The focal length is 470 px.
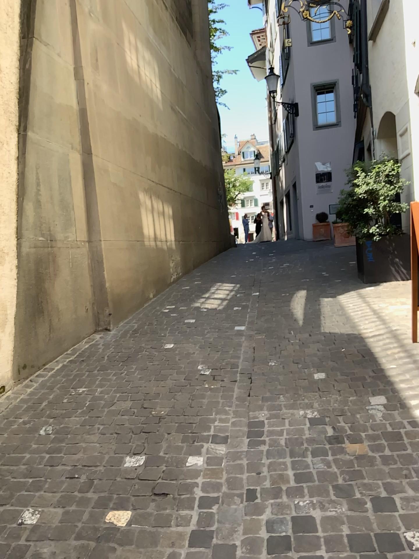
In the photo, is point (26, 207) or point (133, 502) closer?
point (133, 502)

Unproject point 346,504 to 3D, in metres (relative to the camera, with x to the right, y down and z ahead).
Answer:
(0.59, 0.98, 2.03)

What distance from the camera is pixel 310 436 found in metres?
2.58

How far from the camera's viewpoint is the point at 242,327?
4.80 m

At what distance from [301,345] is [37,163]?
2772 mm

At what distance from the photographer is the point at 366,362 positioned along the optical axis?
11.4 feet

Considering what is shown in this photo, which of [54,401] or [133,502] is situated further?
[54,401]

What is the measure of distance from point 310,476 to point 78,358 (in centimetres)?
254

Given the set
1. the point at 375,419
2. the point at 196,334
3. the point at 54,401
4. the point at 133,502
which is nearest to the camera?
the point at 133,502

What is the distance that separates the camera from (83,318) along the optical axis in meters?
4.75

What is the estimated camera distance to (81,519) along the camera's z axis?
2090mm

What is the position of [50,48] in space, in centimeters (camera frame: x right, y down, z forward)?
(-149, -214, 438)

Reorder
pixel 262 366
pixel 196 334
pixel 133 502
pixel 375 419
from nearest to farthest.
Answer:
1. pixel 133 502
2. pixel 375 419
3. pixel 262 366
4. pixel 196 334

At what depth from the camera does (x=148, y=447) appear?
2619mm

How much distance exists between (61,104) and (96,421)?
10.1ft

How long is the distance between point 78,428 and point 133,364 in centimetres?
105

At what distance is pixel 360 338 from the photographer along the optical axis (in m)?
4.02

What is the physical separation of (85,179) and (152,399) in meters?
2.65

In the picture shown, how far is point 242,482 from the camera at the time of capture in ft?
7.41

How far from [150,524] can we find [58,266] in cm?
281

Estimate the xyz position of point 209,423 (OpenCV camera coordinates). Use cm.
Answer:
(-1, 88, 285)

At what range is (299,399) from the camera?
3047 mm
